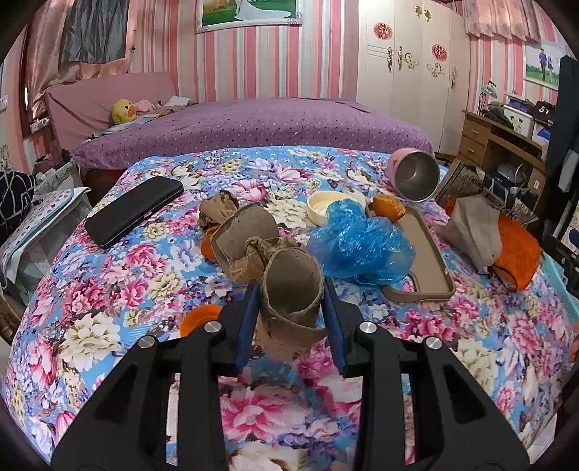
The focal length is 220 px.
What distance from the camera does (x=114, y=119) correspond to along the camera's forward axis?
46.78 inches

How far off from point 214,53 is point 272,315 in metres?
3.098

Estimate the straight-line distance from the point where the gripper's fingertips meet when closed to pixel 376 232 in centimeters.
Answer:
7.6

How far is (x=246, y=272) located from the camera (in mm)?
146

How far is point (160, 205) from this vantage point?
26.3 centimetres

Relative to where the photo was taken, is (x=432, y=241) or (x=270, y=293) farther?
(x=432, y=241)

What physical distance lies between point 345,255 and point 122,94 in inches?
88.77

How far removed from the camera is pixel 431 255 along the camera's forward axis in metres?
0.200

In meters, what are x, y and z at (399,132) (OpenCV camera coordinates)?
(0.522, -0.465, 0.892)

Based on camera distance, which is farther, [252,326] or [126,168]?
[126,168]

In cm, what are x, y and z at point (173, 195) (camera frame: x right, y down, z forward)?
(-16.2, -4.9, 28.1)

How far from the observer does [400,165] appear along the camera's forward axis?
11.61 inches

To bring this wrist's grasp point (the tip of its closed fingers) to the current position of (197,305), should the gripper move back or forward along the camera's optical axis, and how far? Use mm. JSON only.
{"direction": "forward", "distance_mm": 27}

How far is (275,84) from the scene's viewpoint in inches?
92.57

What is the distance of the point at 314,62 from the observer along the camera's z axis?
217.8 centimetres

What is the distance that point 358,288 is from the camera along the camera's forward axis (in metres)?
0.172

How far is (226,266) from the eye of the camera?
6.52 inches

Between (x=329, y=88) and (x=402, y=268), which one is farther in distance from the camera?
(x=329, y=88)

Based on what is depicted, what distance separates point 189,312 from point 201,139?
0.921 m

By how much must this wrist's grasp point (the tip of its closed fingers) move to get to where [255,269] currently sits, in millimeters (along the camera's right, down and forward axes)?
(-22, -9, 16)

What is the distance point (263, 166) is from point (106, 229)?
0.256 m

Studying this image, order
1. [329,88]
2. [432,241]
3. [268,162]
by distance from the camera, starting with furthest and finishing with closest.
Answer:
[329,88] → [268,162] → [432,241]

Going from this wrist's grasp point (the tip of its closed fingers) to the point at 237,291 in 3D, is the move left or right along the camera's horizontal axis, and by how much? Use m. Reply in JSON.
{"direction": "left", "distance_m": 0.041}

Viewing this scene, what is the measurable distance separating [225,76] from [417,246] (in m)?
2.955

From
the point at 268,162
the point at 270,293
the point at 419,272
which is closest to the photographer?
the point at 270,293

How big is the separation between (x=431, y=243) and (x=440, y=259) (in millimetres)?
27

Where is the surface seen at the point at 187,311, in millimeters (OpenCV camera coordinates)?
(-78, 62, 151)
